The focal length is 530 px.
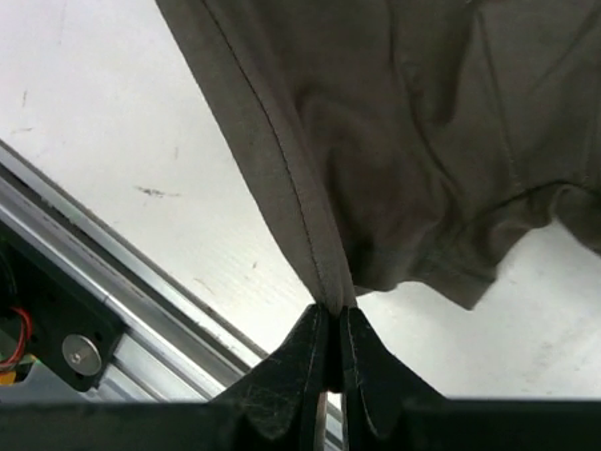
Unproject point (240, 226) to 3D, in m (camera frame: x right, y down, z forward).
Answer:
(-0.032, 0.001, 0.280)

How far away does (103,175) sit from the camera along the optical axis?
0.997 ft

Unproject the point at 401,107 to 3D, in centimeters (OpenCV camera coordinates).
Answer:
(3.8, -4.4, 19.6)

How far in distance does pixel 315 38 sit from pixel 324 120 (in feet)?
0.108

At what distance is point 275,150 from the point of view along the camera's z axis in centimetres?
12.9

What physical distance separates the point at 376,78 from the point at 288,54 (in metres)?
0.036

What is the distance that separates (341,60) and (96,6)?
14.7 centimetres

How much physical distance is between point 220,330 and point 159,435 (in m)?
0.283

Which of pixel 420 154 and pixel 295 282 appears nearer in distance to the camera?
pixel 420 154

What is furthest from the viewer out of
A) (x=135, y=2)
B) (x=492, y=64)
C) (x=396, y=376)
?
(x=135, y=2)

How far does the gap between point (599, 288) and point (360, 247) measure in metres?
0.109

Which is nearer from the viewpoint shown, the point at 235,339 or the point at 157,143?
the point at 157,143

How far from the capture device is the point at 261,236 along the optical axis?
0.910ft

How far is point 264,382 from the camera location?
8.7cm

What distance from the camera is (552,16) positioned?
0.173 meters

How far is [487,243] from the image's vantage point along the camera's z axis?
20.0cm

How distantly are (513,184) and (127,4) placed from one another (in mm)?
203

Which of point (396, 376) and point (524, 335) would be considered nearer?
point (396, 376)

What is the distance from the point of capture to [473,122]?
18.7 cm

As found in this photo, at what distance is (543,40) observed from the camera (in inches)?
6.88

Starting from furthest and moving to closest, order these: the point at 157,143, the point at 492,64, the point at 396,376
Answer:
the point at 157,143 → the point at 492,64 → the point at 396,376

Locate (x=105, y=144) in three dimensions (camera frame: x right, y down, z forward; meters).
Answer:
(-0.107, -0.044, 0.297)

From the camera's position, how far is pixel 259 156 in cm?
13.1
